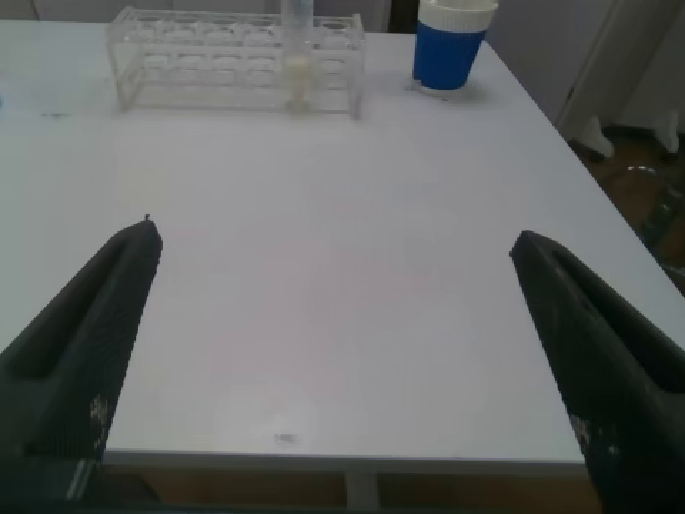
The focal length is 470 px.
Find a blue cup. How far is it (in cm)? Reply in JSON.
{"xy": [454, 20], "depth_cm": 44.6}
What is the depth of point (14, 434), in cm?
6.4
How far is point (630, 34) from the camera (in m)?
1.453
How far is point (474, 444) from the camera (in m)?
0.229
